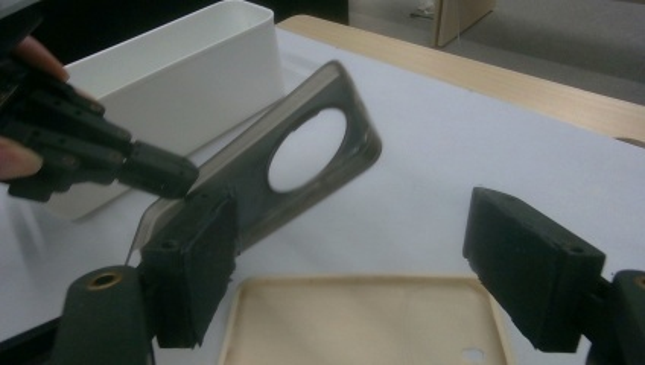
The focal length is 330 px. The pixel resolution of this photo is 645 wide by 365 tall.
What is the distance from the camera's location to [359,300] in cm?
21.9

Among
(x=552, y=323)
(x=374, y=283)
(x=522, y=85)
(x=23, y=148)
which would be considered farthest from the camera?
(x=522, y=85)

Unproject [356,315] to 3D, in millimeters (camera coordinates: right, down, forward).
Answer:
(22, 86, 213)

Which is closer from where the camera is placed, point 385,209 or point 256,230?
point 256,230

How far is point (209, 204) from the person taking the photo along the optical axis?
0.085 m

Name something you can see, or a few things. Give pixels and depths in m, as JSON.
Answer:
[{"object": "cream-coloured phone case", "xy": [365, 323], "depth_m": 0.209}]

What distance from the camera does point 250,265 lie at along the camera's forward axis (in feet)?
0.818

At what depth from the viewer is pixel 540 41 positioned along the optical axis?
1667mm

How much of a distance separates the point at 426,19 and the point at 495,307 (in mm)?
2147

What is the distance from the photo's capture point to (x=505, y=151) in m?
0.292

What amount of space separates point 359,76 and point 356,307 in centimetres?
28.7

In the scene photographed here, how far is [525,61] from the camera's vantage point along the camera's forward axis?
156.7cm

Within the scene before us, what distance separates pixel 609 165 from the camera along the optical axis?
266mm

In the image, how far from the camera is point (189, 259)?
66 millimetres

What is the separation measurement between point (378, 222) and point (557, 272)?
193 mm

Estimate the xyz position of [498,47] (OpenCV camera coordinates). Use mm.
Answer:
(898, -686, 1675)

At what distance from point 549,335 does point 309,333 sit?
0.162m

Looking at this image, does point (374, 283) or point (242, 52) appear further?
point (242, 52)
